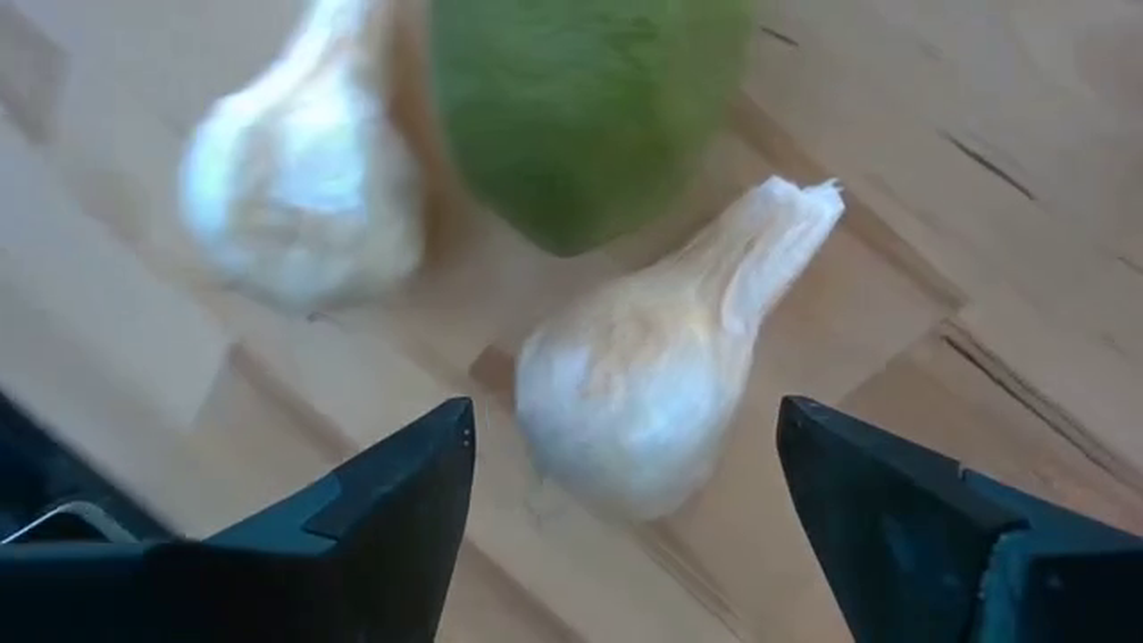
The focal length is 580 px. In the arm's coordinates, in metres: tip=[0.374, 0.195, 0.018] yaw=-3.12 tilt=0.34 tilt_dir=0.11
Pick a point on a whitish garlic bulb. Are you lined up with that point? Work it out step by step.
Whitish garlic bulb: at (638, 397)
Where the gripper would land: (638, 420)
Gap right in the picture ≈ 0.002 m
Gap up in the picture ≈ 0.011 m
Picture right, in the arm's axes = (cos(yaw), sin(yaw)) = (cos(-3.12), sin(-3.12)) = (-1.000, -0.022)
Picture up, in the arm's axes = (-sin(yaw), cos(yaw)) = (0.022, -1.000)
Move = gap right × picture right + gap up × picture up = 0.002 × (-1.000, -0.022) + 0.011 × (0.022, -1.000) = (-0.002, -0.011) m
Goal = tip + move = (0.374, 0.195) + (-0.002, -0.011) = (0.372, 0.184) m
Distance to move = √((-0.002)² + (-0.011)²) = 0.011 m
Lined up (within 0.02 m)? 0.011 < 0.02, so yes
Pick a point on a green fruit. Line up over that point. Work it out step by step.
Green fruit: at (575, 104)
Where the gripper would land: (638, 420)
Gap right in the picture ≈ -0.007 m
Gap up in the picture ≈ 0.056 m
Picture right, in the arm's axes = (cos(yaw), sin(yaw)) = (cos(-3.12), sin(-3.12)) = (-1.000, -0.022)
Picture up, in the arm's axes = (-sin(yaw), cos(yaw)) = (0.022, -1.000)
Move = gap right × picture right + gap up × picture up = -0.007 × (-1.000, -0.022) + 0.056 × (0.022, -1.000) = (0.008, -0.056) m
Goal = tip + move = (0.374, 0.195) + (0.008, -0.056) = (0.382, 0.139) m
Distance to move = √(0.008² + (-0.056)²) = 0.057 m
Lined up to begin with (within 0.02 m)? 0.057 ≥ 0.02, so no
